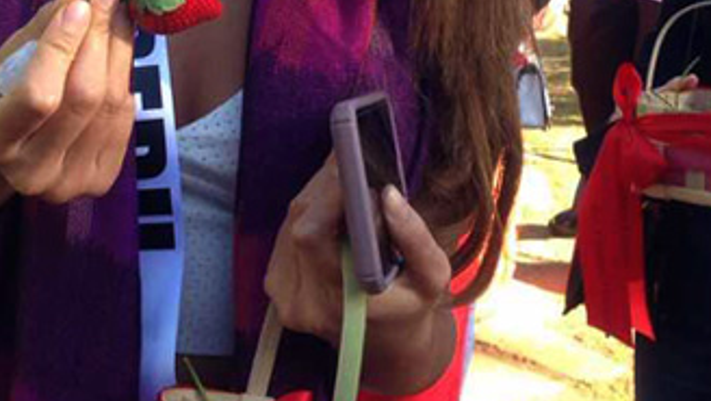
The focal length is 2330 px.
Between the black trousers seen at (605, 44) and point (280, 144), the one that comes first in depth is point (280, 144).
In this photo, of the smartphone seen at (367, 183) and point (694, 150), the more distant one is point (694, 150).
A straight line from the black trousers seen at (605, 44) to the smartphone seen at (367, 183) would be 8 ft long.
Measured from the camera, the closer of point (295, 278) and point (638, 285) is point (295, 278).
